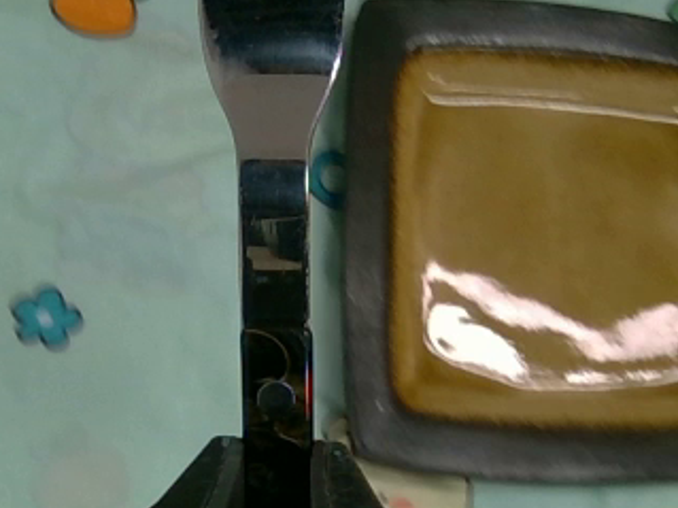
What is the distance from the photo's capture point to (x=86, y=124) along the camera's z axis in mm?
347

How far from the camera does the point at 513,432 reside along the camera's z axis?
1.081 feet

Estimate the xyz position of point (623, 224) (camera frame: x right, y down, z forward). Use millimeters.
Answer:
(124, -12, 372)

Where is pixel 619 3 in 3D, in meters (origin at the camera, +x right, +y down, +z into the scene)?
(0.129, -0.114, 0.403)

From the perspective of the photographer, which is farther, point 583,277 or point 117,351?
point 583,277

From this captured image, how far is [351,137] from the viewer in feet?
1.120

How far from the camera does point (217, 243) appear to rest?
13.56 inches

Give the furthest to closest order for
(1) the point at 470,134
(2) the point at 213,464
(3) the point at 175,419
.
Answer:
1. (1) the point at 470,134
2. (3) the point at 175,419
3. (2) the point at 213,464

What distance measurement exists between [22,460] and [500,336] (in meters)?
0.200

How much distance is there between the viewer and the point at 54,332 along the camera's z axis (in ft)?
1.067

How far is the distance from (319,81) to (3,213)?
23.5 centimetres

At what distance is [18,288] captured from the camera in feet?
1.073

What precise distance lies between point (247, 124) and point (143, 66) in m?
0.235

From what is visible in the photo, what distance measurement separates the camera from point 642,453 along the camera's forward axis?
1.098ft

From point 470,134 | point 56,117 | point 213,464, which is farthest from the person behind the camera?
point 470,134

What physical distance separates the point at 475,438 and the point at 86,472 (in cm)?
15.4

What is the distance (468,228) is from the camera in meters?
0.359

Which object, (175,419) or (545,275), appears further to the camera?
(545,275)

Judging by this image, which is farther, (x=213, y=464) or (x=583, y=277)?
(x=583, y=277)

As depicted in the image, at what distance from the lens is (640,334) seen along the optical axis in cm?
36.1

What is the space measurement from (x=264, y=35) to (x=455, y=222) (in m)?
0.229

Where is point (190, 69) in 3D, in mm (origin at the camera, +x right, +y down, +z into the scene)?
(-63, -77, 360)

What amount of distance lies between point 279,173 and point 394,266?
205mm
